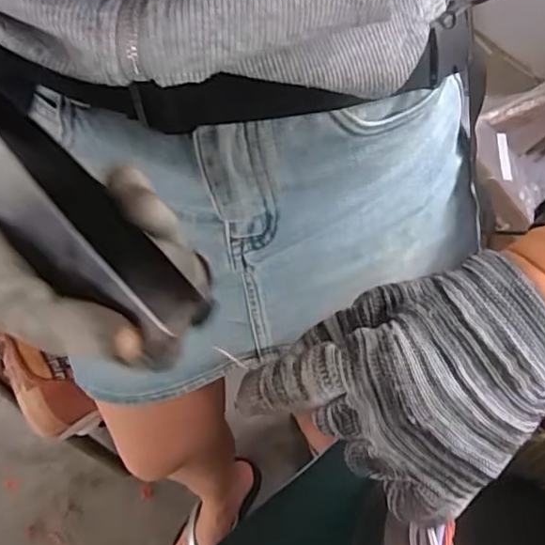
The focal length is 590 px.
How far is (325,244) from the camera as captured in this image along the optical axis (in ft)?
1.368

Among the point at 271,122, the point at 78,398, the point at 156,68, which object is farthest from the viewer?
the point at 78,398

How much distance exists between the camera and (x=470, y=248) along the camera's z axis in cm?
52.4

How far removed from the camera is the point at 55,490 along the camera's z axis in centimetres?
113.0

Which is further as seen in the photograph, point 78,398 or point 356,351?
point 78,398

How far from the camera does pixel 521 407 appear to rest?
0.217m

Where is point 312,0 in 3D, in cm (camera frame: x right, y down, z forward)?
(1.8, -11.1, 24.1)

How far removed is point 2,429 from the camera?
118.8 centimetres

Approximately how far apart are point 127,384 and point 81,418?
0.487 ft

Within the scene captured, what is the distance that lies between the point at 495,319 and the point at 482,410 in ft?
0.116

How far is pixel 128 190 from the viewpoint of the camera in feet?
0.836

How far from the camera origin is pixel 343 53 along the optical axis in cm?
28.8

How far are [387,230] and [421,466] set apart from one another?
242 millimetres

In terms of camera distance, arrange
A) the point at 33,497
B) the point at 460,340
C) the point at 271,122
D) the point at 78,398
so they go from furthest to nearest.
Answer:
the point at 33,497 > the point at 78,398 > the point at 271,122 > the point at 460,340

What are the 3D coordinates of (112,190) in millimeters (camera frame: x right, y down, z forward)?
(-64, -34, 256)

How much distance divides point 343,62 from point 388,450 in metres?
0.187

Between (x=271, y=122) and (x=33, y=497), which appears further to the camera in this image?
(x=33, y=497)

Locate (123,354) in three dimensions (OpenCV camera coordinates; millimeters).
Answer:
(-55, 32, 237)

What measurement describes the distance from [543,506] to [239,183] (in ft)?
0.924

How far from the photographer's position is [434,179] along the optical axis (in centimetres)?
42.3

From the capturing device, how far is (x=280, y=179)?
0.350 metres

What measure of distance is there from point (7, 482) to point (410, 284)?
1.126 metres

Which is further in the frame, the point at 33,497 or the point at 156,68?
the point at 33,497
